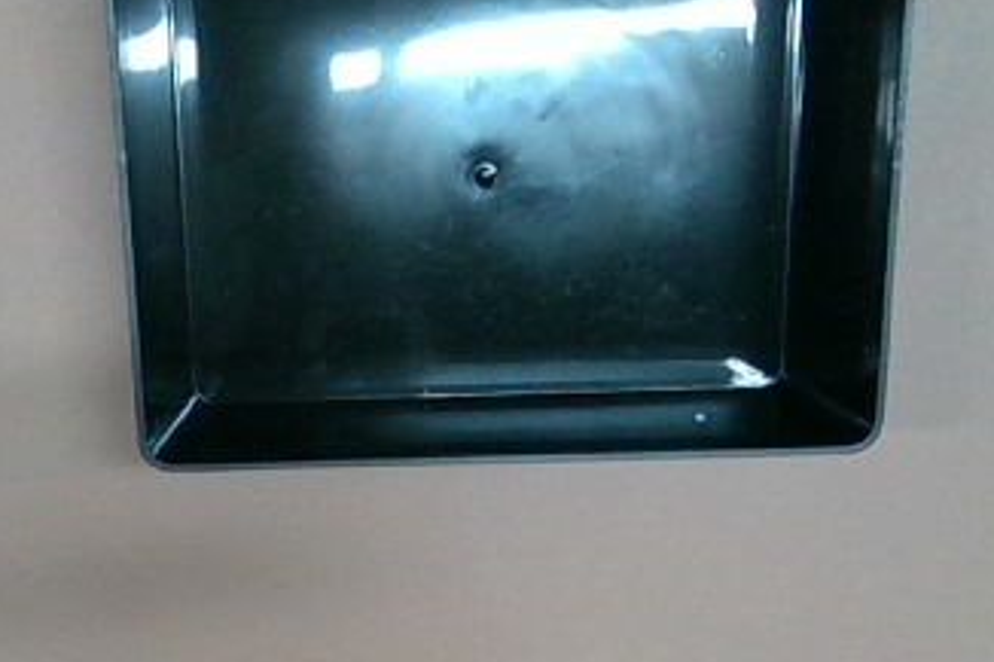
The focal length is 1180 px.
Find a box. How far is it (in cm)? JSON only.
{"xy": [821, 163], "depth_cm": 54.6}
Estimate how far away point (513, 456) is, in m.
0.53
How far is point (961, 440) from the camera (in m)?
0.60
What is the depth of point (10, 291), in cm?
60.4
